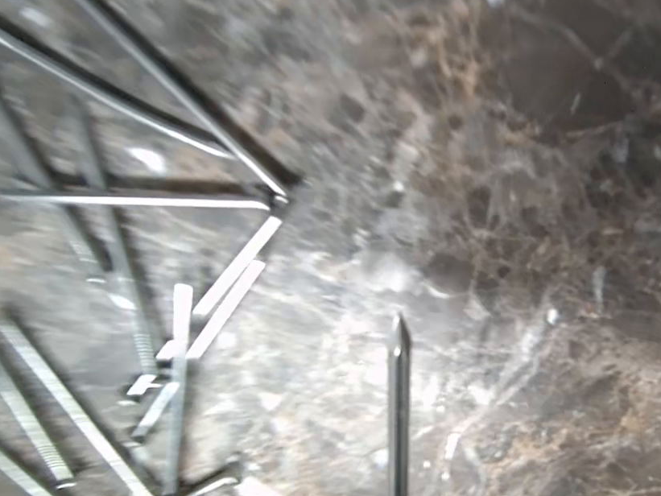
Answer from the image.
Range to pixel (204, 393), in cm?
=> 16.4 centimetres
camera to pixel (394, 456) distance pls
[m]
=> 0.151 metres
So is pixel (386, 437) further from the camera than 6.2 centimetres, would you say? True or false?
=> true
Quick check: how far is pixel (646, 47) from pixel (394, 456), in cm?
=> 11.5 centimetres
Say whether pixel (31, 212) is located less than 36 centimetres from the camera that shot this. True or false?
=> true
